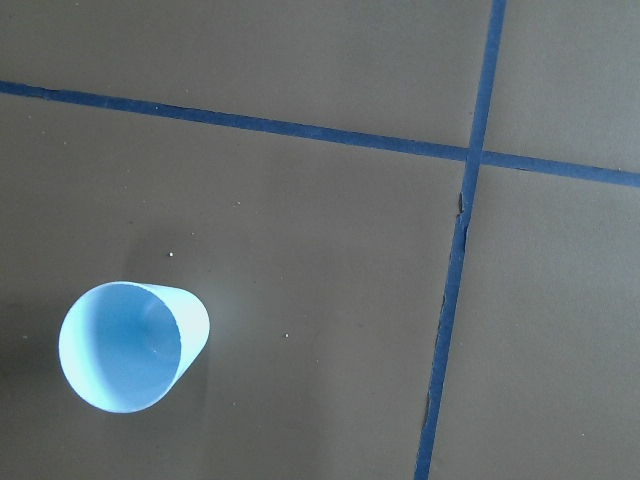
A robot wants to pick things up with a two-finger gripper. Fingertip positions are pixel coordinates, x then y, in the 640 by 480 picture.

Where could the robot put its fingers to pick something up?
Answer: [[115, 274], [167, 402]]

